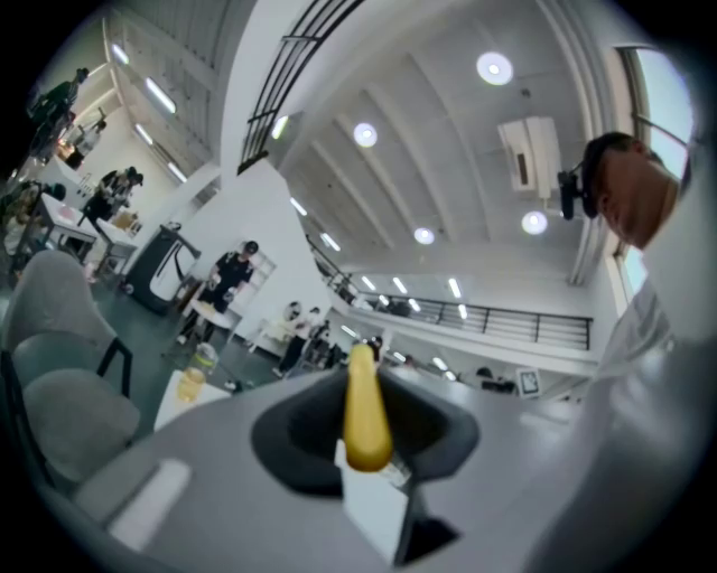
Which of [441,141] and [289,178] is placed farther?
[289,178]

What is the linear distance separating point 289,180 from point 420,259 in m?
6.984

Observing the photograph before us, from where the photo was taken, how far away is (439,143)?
334.5 cm

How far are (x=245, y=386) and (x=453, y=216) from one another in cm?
667.5

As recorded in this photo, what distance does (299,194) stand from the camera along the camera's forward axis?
7.437 meters

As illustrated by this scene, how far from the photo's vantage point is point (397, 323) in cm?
506.8

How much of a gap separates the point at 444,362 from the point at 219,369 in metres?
6.309

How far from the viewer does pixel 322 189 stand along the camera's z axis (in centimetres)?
666.9

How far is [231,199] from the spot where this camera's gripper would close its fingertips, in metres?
4.411

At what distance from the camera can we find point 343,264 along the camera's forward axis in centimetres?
1007.6

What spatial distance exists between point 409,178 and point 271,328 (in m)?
5.790

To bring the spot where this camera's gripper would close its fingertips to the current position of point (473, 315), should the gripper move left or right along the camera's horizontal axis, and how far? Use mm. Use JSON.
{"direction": "right", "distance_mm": 3048}

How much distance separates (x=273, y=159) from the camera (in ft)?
15.656

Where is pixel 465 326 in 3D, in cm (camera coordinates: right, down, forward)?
(279.6, 106.1, 400.6)

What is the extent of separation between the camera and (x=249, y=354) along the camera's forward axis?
2896 mm

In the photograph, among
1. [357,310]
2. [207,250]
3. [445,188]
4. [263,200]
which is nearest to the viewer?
[207,250]

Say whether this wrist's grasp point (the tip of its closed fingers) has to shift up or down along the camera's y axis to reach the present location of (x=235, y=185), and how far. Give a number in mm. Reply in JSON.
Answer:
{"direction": "up", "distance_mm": 2328}

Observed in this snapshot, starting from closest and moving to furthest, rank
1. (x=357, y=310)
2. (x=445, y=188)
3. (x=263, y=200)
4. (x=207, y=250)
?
(x=207, y=250)
(x=263, y=200)
(x=445, y=188)
(x=357, y=310)

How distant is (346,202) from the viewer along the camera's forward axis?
6723mm

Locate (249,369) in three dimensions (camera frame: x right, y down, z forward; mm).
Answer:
(-1790, 1345, 2256)

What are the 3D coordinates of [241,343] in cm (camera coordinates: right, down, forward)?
(-261.5, 124.3, 314.2)

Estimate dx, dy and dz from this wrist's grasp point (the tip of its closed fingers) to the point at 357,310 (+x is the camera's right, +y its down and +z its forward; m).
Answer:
(-0.113, 0.902, 6.506)

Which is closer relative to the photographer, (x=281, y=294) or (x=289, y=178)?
(x=281, y=294)

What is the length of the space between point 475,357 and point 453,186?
4.707 m

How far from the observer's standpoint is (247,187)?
10.069ft

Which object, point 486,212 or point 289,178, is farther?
point 289,178

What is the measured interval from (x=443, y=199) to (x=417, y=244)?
242.9 centimetres
